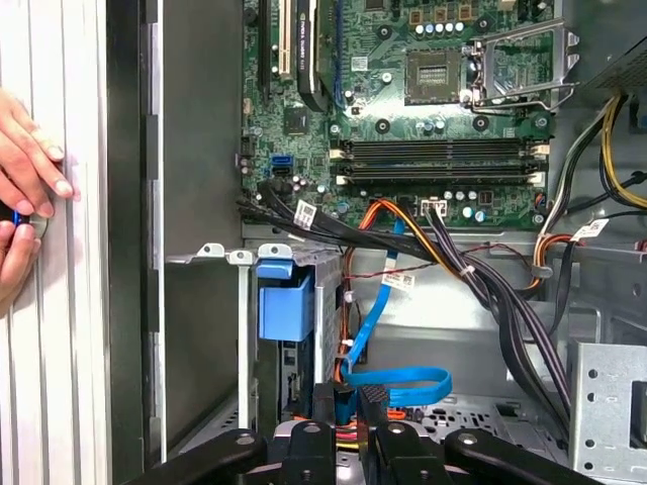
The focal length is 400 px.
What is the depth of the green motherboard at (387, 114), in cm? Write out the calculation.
Actual size ≈ 24.3 cm
Endpoints: (244, 114), (550, 114)
Apparent size = 550 - 244 = 306 px
Depth = focal length * actual size / apparent size = 400 * 24.3 / 306 = 31.8 cm
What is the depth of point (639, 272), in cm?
18.5
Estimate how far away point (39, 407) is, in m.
0.425
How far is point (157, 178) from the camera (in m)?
0.197
